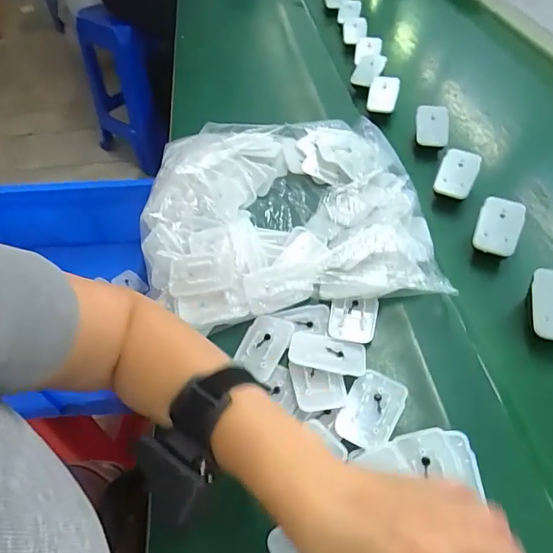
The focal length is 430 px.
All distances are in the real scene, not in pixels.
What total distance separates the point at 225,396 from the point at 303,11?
844 millimetres

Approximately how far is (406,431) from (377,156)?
323mm

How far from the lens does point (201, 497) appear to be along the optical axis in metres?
0.40

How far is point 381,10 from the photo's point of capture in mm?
1264

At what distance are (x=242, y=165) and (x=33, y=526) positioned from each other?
45.8 cm

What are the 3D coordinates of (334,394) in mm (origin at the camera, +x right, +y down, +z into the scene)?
(50, 102, 375)

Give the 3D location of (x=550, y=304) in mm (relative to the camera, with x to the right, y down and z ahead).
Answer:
(247, 25, 391)

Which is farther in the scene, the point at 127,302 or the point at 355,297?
the point at 355,297

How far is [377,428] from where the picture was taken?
35.4 centimetres

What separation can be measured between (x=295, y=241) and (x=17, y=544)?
345 millimetres

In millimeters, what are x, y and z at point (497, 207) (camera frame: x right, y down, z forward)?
(236, -73, 461)

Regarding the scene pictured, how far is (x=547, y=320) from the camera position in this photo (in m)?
0.39

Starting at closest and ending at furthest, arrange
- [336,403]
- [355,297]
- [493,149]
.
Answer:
[336,403] < [355,297] < [493,149]

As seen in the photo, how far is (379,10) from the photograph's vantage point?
1251 mm

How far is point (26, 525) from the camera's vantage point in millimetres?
188

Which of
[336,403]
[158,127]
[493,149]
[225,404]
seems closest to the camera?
[225,404]

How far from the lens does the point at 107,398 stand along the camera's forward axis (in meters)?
0.62

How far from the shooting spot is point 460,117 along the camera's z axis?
619 millimetres

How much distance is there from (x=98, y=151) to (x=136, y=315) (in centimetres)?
161.7

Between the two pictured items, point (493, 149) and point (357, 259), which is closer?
point (357, 259)

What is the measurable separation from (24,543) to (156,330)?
160 mm

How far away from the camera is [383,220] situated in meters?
0.46

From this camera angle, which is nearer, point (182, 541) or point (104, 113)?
point (182, 541)
